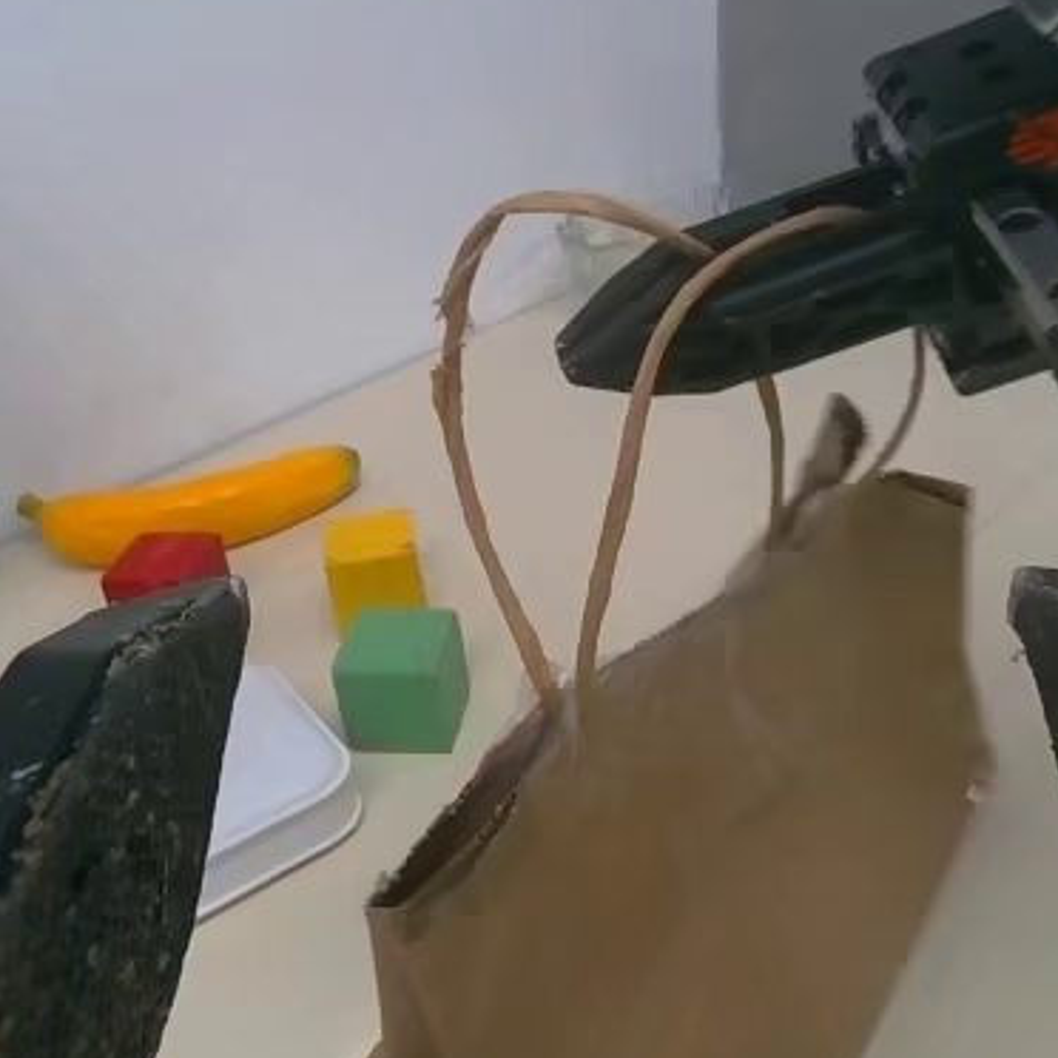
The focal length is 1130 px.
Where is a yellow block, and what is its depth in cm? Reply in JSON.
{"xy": [368, 550], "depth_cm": 49.1}
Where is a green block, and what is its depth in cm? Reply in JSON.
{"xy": [402, 664], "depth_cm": 41.7}
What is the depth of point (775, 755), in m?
0.268
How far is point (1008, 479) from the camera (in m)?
0.556
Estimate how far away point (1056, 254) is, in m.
0.187
